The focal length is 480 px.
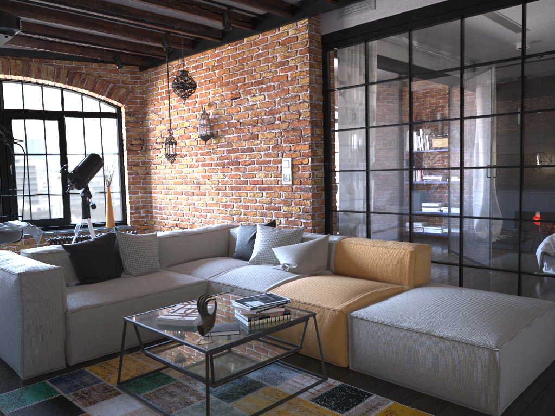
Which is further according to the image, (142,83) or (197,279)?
(142,83)

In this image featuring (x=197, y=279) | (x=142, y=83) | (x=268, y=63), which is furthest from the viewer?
(x=142, y=83)

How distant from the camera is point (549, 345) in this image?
9.15 feet

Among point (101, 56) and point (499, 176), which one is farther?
point (101, 56)

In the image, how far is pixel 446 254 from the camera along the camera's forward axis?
380cm

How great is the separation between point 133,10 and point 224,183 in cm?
195

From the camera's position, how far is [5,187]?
19.6 ft

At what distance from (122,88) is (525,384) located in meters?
5.61

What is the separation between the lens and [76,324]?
3.04m

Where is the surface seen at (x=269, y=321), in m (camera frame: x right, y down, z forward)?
(-0.04, 0.58, 2.53)

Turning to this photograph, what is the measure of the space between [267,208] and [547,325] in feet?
9.13

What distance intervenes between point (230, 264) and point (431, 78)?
2.24 meters

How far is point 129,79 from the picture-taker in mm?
6346

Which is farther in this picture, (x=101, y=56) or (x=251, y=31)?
(x=101, y=56)

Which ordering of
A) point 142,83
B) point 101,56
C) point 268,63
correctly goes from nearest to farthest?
point 268,63
point 101,56
point 142,83

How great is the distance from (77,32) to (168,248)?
2.59 metres

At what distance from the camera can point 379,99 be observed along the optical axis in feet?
13.5

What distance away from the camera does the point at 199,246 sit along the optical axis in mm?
4533

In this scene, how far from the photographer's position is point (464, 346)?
238cm

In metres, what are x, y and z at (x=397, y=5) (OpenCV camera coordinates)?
(0.97, -1.67, 3.90)

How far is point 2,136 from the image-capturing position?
5921 mm

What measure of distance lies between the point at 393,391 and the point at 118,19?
12.5 feet

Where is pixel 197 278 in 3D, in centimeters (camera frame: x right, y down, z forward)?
(-64, 53, 383)
